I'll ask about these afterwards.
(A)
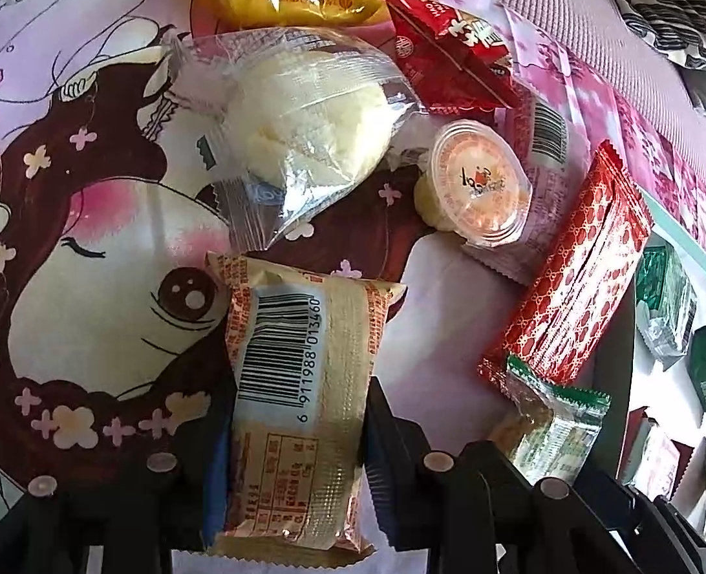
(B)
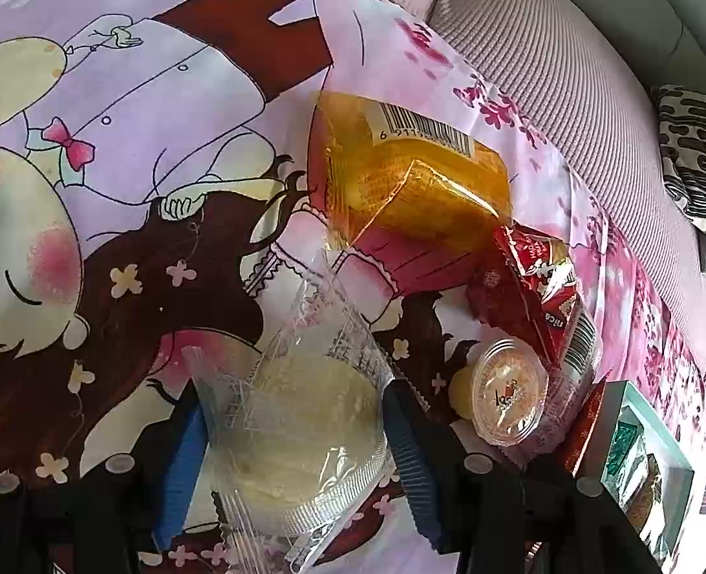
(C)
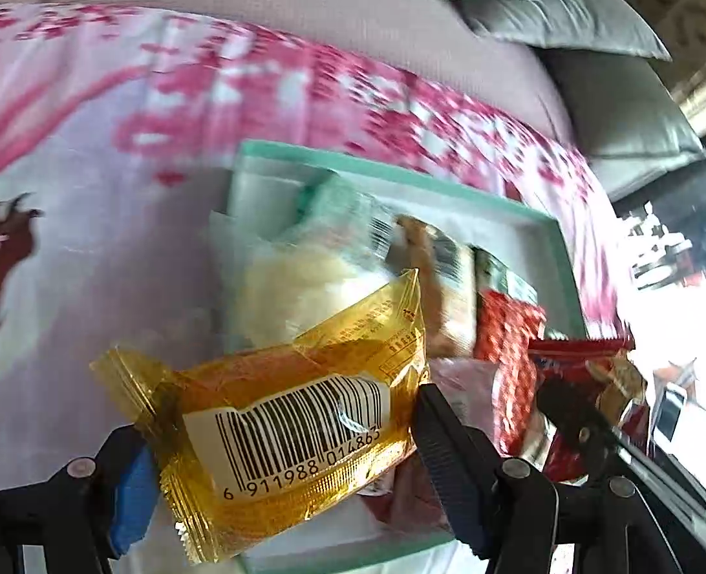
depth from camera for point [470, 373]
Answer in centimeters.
Approx. 20.9 centimetres.

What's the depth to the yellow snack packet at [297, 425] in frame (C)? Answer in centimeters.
Approx. 9.3 centimetres.

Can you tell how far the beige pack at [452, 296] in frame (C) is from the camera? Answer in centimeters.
Approx. 21.7 centimetres.

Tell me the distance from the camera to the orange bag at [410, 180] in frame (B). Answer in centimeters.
Approx. 14.7 centimetres.

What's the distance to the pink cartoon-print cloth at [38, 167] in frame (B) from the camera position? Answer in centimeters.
Approx. 11.1 centimetres.

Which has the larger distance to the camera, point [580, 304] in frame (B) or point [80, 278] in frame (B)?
Point [580, 304] in frame (B).

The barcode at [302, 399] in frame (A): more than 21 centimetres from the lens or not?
No.

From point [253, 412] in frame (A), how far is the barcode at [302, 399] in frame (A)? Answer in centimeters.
Approx. 1.2 centimetres.

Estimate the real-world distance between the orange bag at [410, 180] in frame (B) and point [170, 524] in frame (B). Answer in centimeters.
Approx. 13.5 centimetres.

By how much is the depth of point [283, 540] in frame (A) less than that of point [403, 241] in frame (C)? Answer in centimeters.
14.3 centimetres.

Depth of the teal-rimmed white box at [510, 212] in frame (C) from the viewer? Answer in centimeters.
Approx. 31.8 centimetres.

